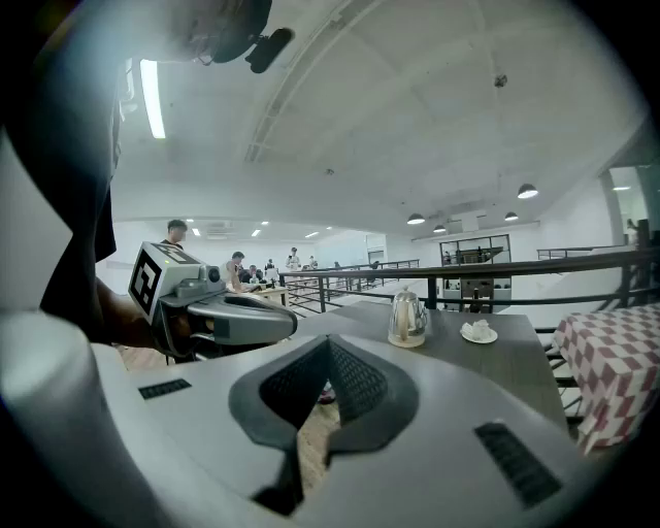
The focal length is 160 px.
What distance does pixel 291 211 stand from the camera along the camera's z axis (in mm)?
3610

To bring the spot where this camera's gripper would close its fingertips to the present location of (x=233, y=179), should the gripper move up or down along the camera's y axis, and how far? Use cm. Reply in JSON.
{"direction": "up", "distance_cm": 171.4}

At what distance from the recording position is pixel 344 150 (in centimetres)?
296.1

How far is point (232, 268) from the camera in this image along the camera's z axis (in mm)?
2596

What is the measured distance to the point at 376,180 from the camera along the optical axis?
3994mm

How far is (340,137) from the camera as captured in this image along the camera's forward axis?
262.8 centimetres

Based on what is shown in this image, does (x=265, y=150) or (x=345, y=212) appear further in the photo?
(x=345, y=212)

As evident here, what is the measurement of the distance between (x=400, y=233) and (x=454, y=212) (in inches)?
91.19

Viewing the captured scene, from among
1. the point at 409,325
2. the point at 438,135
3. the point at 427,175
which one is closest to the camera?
the point at 409,325

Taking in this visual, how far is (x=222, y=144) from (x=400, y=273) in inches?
137.52

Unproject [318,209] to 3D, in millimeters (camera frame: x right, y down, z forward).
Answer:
(-334, -1322, 3952)

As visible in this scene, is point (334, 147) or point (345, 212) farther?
point (345, 212)

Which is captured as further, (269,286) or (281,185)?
(281,185)

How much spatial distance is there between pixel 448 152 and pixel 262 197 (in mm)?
4536

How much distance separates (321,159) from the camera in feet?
10.399

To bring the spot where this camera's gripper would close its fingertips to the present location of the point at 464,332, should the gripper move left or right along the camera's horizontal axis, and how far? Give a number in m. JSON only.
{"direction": "right", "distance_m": 0.563}

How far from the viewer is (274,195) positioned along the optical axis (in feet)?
10.732

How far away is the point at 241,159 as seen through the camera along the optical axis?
2.555 metres

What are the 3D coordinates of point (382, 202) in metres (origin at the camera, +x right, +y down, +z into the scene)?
(1.743, -1.959, 4.961)

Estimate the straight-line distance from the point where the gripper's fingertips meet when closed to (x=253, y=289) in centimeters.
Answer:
278.5

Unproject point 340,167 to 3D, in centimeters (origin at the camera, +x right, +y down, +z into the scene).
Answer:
(24.5, -227.9, 348.1)

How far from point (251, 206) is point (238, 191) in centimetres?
42.4

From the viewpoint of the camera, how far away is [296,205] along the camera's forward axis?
361.8 cm

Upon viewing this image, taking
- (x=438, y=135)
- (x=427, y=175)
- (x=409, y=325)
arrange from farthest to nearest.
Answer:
(x=427, y=175) > (x=438, y=135) > (x=409, y=325)

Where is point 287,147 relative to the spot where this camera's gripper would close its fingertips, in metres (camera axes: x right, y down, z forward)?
(-0.879, -2.332, 2.581)

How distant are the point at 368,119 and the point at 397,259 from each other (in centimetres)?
526.2

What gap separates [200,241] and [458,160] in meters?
8.796
